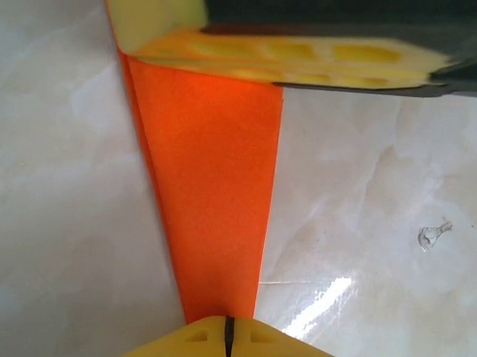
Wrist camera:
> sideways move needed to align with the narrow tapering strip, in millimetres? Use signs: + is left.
+4
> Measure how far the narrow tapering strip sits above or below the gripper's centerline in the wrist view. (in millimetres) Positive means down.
-35
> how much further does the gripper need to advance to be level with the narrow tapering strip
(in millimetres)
19
